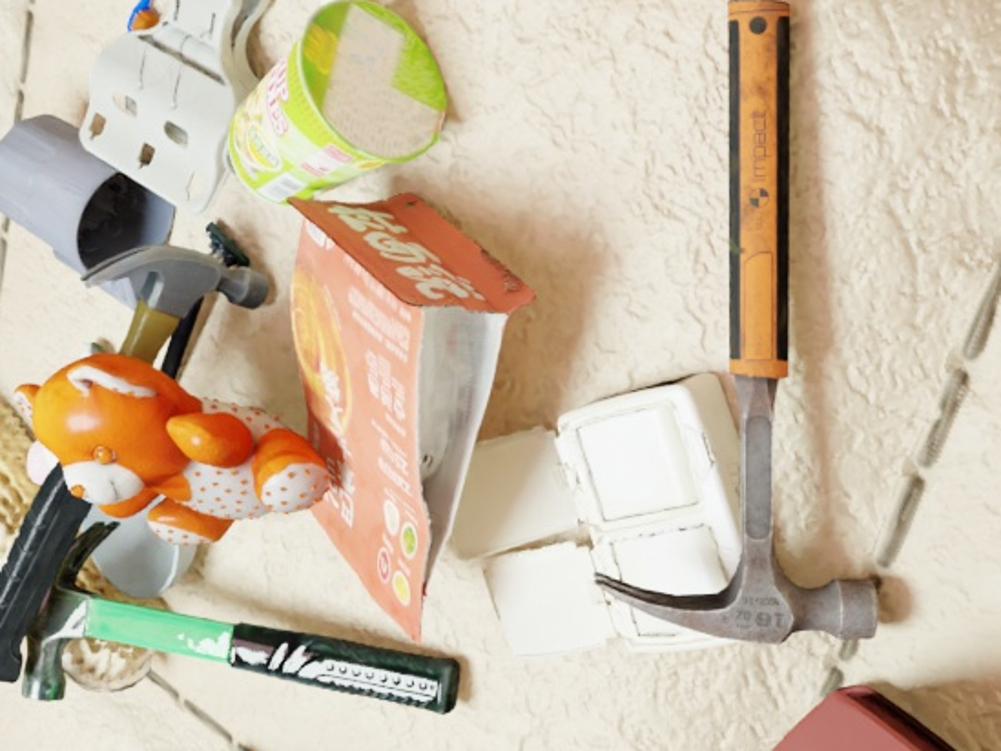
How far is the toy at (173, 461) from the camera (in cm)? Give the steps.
Opposite edges: (22, 385), (307, 509)
Real size across the view ≈ 18.9 cm
Size in the image = √((307 − 22)² + (509 − 385)²) = 311 px
Focal length ≈ 1670 px
Depth = focal length × real size / size in the image = 1670 × 18.9 / 311 = 101.5 cm
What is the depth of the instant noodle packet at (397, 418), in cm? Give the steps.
Opposite edges: (411, 193), (411, 639)
Real size across the view ≈ 25.7 cm
Size in the image = 639 − 193 = 446 px
Depth = focal length × real size / size in the image = 1670 × 25.7 / 446 = 96.2 cm
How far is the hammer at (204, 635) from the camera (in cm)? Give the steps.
Opposite edges: (27, 649), (458, 663)
Real size across the view ≈ 28.5 cm
Size in the image = √((458 − 27)² + (663 − 649)²) = 431 px
Depth = focal length × real size / size in the image = 1670 × 28.5 / 431 = 110.4 cm
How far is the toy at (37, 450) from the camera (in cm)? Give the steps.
Opposite edges: (97, 339), (35, 484)
Real size across the view ≈ 11.5 cm
Size in the image = √((97 − 35)² + (484 − 339)²) = 158 px
Depth = focal length × real size / size in the image = 1670 × 11.5 / 158 = 121.6 cm
